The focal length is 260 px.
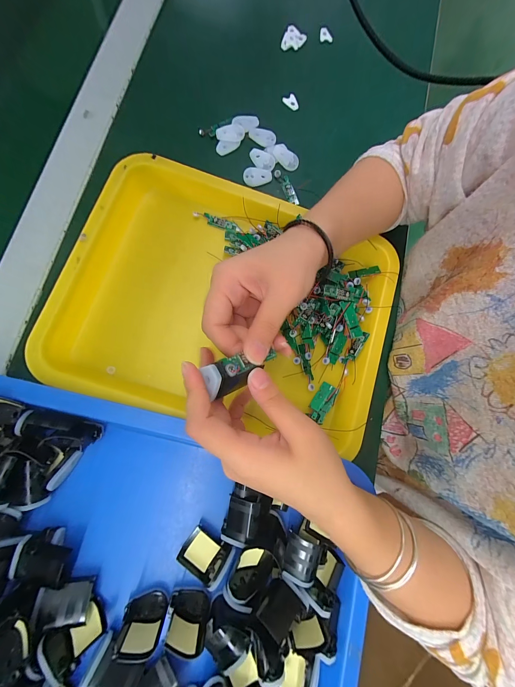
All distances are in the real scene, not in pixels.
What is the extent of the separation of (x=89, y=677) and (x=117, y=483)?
139 millimetres

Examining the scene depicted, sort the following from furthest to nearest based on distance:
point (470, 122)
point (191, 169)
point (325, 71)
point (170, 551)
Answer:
point (325, 71), point (191, 169), point (170, 551), point (470, 122)

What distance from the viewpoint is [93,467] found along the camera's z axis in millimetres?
245

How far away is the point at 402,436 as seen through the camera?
0.30m

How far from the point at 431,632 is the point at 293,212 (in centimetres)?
38.1

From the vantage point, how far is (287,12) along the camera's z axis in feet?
1.48

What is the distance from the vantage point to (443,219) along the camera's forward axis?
236 mm

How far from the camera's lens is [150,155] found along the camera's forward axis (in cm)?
28.0

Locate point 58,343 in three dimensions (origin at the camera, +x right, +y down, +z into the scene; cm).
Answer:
(-18.9, 0.0, 24.3)

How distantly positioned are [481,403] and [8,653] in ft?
1.35

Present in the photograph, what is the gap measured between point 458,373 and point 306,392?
0.14 metres

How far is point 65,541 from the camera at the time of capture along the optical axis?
0.23 metres

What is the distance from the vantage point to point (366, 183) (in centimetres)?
23.4

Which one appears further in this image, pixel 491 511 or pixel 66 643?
pixel 66 643

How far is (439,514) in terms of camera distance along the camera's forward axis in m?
0.23

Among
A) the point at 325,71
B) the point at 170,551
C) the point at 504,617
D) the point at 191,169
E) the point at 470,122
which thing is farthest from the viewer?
the point at 325,71

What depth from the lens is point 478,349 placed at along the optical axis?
204 millimetres

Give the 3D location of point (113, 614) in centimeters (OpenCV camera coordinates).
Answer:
(-12.9, 24.4, 23.1)

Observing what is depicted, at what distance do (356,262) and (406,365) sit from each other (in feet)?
0.44

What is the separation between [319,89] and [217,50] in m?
0.18

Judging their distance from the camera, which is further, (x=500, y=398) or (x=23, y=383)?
(x=23, y=383)

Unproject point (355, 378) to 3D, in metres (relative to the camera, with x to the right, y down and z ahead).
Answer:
(0.105, 0.037, 0.273)
